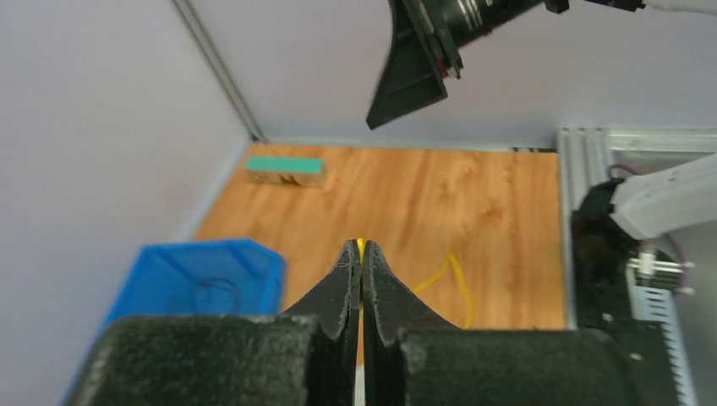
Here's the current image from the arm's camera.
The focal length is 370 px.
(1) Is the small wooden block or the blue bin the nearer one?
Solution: the blue bin
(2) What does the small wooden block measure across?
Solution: ~0.059 m
